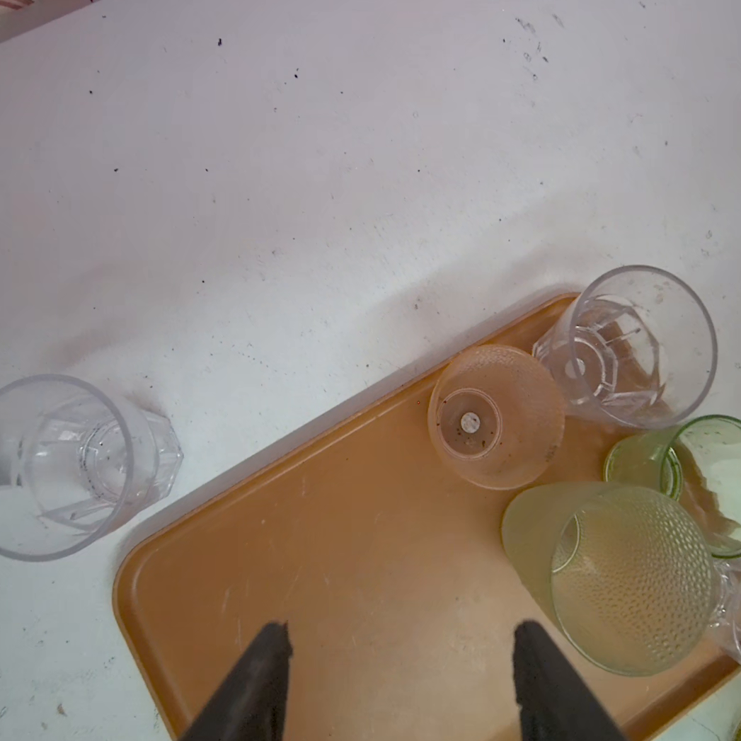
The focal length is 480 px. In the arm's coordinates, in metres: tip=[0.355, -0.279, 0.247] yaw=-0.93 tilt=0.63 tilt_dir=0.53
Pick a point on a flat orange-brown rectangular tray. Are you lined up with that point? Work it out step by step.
Flat orange-brown rectangular tray: at (342, 554)
Spot straight below the gripper: (367, 524)
Offset right in the image ≈ -0.016 m
Offset up in the image ≈ -0.018 m
Image right, in the arm's axes = (cos(yaw), sin(yaw)) = (cos(-0.93), sin(-0.93)) = (0.598, -0.802)
Image up, in the arm's axes = (-sin(yaw), cos(yaw)) = (0.802, 0.598)
Move = offset right * image right + offset up * image up = -0.016 * (0.598, -0.802) + (-0.018) * (0.802, 0.598) = (-0.024, 0.002) m
New position = tip + move = (0.355, -0.279) + (-0.024, 0.002) = (0.331, -0.277) m
Length of the move = sqrt((-0.024)^2 + 0.002^2) = 0.024 m
Lined up (within 0.02 m)? 0.024 >= 0.02, so no
